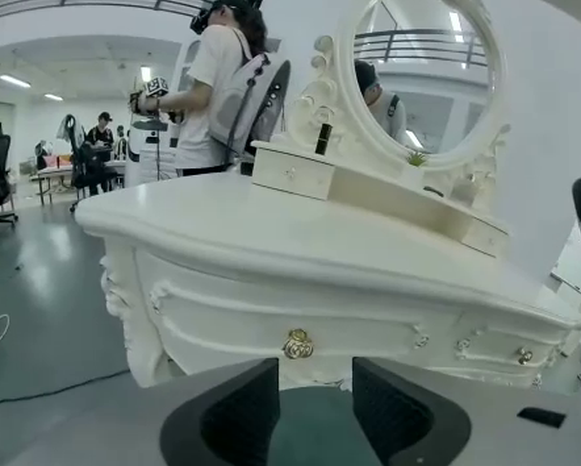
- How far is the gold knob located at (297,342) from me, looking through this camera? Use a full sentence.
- From the lens, the gold knob located at (297,342) is about 0.19 metres away.
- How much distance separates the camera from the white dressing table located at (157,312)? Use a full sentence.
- From where the picture was taken, the white dressing table located at (157,312) is about 0.21 metres away.
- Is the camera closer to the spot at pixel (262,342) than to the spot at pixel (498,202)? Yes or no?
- yes
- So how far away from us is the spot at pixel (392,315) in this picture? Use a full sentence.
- From the viewpoint of this photo, the spot at pixel (392,315) is 0.18 metres away.
